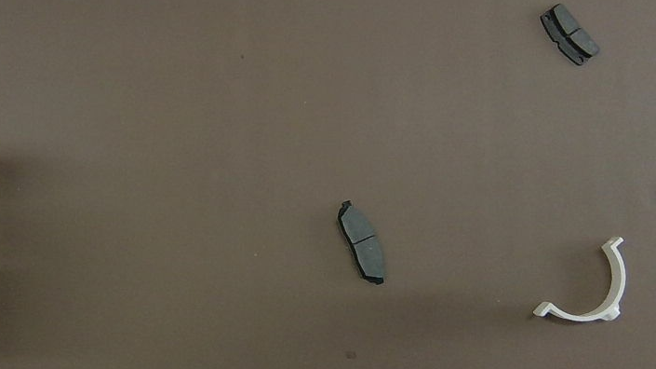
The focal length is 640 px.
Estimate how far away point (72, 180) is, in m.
0.881
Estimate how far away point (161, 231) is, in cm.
86.7
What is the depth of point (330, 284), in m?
0.860
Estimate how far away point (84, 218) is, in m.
0.868
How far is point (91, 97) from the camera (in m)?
0.893
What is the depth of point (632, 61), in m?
0.902
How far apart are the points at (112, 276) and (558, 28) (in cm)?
71.1
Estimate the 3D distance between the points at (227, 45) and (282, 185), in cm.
21.5
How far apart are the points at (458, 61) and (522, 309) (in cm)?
35.1
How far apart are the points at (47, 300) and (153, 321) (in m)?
0.145
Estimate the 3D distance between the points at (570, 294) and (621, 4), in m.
0.427
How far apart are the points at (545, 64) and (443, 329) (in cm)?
39.7
